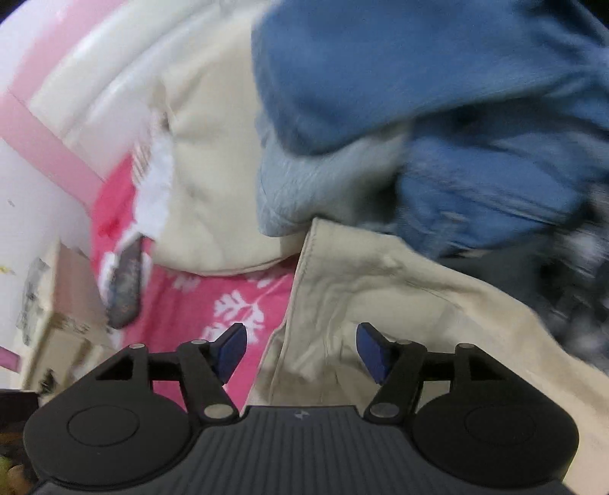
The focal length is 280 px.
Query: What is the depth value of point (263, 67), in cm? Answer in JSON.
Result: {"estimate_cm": 13.0}
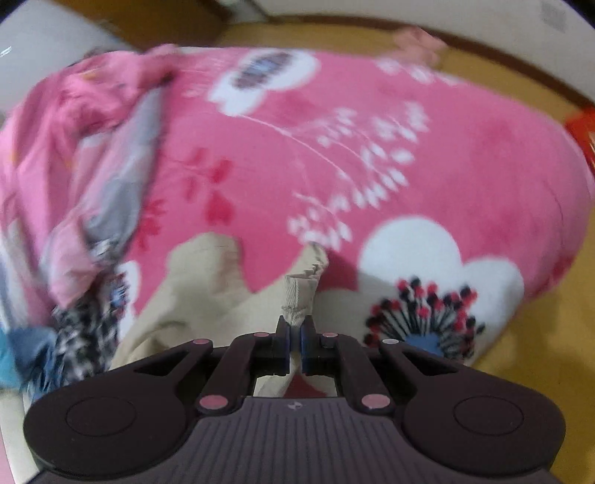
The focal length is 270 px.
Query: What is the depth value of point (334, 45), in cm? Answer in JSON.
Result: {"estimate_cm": 103.1}
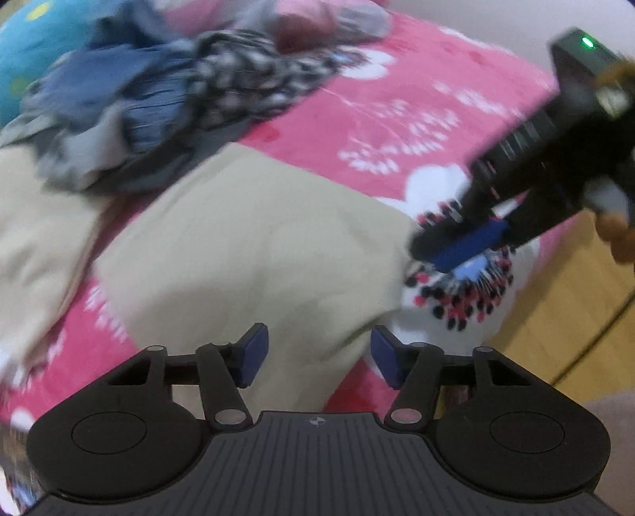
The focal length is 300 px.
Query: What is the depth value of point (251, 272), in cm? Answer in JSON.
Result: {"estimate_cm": 22.3}
